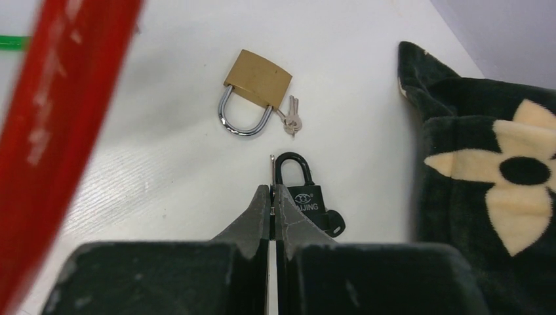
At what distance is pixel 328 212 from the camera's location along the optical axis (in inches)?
11.98

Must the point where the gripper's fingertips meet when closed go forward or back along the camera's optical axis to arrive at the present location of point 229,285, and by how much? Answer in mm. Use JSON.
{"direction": "back", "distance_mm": 115}

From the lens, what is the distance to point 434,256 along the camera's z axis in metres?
0.034

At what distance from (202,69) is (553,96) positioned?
1.222 ft

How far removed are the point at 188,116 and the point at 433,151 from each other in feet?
0.916

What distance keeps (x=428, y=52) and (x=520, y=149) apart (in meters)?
0.254

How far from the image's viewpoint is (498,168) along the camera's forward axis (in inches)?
10.66

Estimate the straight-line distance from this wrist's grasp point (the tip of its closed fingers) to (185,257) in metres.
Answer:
0.116

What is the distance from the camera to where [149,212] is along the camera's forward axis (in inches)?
10.22

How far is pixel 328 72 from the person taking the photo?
376mm

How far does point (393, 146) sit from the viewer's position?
37.6cm

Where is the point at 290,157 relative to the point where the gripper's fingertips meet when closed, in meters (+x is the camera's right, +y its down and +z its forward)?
(0.016, -0.018, 0.160)

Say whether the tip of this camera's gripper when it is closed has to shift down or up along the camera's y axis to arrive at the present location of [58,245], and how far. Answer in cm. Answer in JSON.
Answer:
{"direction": "down", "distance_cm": 5.5}

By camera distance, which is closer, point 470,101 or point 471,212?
point 471,212

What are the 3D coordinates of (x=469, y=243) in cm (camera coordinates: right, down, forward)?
(18.4, 8.1, 26.9)

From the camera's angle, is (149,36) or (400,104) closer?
(149,36)

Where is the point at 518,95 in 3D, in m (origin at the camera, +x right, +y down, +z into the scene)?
(0.258, -0.067, 0.300)

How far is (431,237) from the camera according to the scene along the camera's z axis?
0.304 meters

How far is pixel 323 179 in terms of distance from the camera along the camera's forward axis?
1.075 feet

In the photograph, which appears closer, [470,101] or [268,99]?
[268,99]

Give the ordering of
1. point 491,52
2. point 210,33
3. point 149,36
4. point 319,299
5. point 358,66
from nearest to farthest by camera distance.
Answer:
point 319,299, point 149,36, point 210,33, point 358,66, point 491,52

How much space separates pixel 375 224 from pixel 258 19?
0.963 ft

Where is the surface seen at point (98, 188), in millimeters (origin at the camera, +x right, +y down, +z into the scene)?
(-159, 26, 252)

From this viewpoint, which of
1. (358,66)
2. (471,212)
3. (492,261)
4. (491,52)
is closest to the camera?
(492,261)

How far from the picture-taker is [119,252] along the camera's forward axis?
3.4cm

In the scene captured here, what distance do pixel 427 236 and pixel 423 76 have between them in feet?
0.801

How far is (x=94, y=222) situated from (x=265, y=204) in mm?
206
